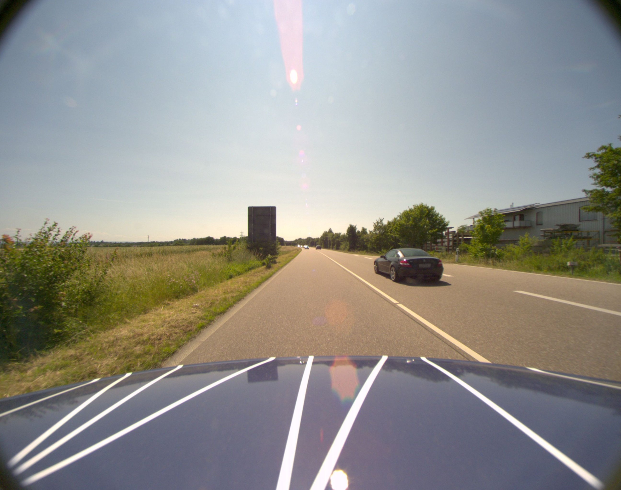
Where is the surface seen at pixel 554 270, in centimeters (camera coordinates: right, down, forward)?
(1772, 172, 1591)

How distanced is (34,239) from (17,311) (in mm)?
1508

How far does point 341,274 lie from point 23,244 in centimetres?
1069

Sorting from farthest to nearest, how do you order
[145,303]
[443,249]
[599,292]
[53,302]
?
[443,249], [599,292], [145,303], [53,302]

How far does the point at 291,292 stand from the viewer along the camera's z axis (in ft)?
25.5

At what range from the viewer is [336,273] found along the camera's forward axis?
40.8ft

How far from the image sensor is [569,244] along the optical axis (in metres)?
19.9

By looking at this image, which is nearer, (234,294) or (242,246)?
(234,294)

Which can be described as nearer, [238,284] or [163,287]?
[163,287]

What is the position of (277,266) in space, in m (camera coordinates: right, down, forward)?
(-2.66, 1.46, 16.85)

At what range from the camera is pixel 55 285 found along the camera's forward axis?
388 cm

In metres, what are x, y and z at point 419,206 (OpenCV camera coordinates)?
(13.55, -5.14, 27.39)

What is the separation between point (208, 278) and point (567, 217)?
53186mm

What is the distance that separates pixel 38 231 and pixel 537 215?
5876 cm

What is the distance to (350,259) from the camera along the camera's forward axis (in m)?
23.0

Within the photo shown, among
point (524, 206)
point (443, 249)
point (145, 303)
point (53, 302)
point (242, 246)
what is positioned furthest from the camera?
point (524, 206)

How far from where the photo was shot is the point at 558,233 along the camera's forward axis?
1442 inches

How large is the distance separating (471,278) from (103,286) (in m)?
8.96

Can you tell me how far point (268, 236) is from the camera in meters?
21.3

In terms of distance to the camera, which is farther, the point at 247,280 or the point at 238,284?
the point at 247,280

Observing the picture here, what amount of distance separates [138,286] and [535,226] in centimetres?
5722

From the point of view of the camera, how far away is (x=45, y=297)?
4.11m

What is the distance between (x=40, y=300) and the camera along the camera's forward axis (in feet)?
12.4
